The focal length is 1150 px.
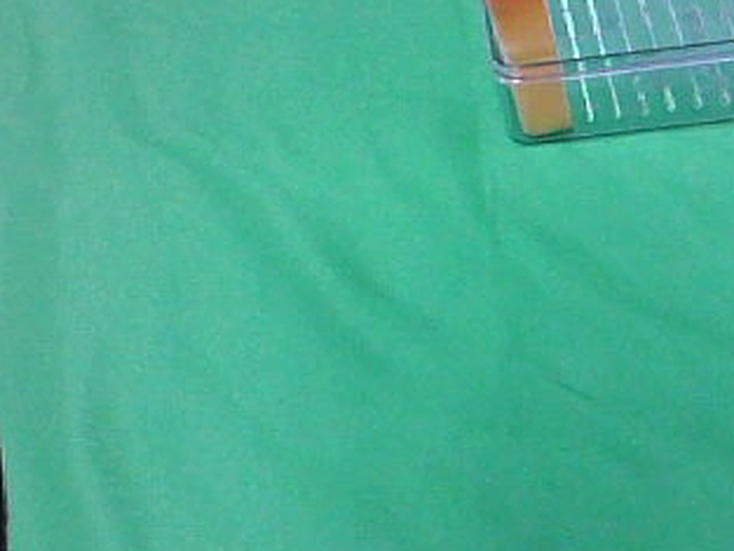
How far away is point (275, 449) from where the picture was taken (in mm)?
396

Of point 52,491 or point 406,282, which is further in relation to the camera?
point 406,282

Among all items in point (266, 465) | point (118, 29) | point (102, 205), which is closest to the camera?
point (266, 465)

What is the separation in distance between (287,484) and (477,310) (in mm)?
89

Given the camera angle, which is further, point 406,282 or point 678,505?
point 406,282

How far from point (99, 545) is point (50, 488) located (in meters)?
0.03

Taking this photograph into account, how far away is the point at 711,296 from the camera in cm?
40.6

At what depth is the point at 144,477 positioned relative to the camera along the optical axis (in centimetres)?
39.6

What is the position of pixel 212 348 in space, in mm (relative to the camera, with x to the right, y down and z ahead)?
(-54, 25, 420)

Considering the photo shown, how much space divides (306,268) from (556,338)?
9.7 cm

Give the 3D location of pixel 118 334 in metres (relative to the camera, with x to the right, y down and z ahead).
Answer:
(-0.089, 0.020, 0.428)

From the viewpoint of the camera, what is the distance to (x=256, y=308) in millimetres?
427

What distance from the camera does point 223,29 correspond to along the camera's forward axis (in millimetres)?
509

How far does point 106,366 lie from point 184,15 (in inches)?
6.95

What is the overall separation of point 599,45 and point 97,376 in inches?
9.43

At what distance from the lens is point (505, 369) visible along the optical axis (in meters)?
0.40

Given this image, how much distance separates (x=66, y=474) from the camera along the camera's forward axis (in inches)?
15.76

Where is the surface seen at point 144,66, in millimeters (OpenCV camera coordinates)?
(-96, -90, 502)

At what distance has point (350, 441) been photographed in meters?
0.39

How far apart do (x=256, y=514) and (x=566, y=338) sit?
11.9 centimetres

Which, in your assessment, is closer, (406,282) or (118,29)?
(406,282)

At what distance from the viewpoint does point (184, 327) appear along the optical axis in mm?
426

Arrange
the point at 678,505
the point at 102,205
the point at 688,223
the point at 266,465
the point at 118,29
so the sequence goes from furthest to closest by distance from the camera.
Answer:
1. the point at 118,29
2. the point at 102,205
3. the point at 688,223
4. the point at 266,465
5. the point at 678,505
